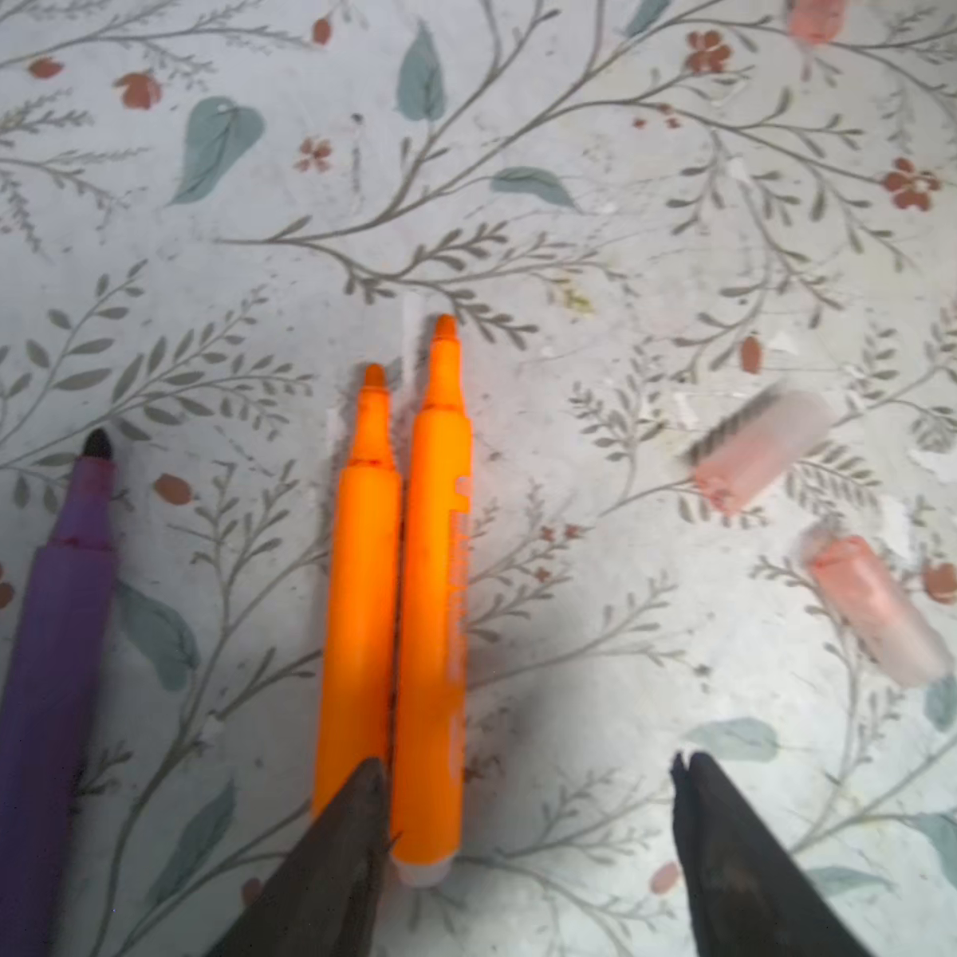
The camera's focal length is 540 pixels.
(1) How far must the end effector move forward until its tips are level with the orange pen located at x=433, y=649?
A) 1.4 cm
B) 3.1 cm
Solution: B)
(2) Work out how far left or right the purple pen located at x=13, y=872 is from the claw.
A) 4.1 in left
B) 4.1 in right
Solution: A)
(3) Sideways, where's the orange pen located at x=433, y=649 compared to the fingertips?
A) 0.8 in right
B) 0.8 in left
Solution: B)
